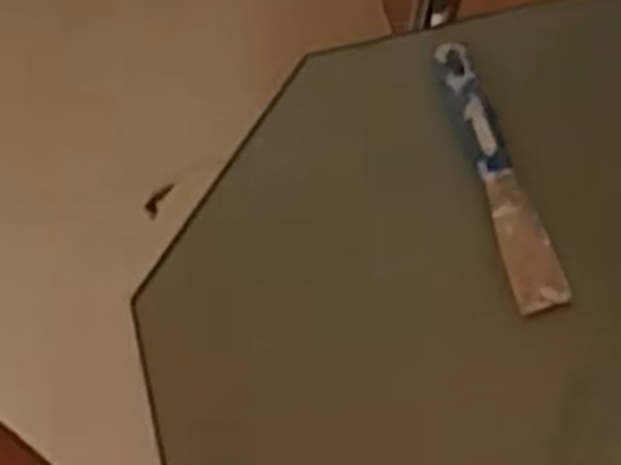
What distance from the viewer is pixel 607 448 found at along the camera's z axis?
1.565 ft

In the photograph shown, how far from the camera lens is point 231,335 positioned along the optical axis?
0.577 m

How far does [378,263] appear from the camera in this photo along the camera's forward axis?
1.870 ft

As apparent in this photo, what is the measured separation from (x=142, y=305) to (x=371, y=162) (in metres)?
0.122

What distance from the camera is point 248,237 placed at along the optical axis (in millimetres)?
567

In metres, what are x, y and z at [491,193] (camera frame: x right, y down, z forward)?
(0.083, -0.018, 0.550)

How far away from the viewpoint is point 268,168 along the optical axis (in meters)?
0.574

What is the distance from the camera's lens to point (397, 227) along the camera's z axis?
1.858 feet

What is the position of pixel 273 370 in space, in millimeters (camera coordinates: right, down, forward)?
(-17, 65, 580)

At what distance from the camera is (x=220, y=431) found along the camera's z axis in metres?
0.581

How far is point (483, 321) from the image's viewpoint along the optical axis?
0.571 meters

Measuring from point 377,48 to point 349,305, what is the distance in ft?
0.420

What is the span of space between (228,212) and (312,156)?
47mm

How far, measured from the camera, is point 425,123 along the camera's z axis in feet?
1.880

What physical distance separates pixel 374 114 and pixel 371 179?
0.107ft

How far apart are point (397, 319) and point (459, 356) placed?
0.114 feet

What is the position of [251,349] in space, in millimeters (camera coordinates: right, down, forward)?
(-27, 54, 578)
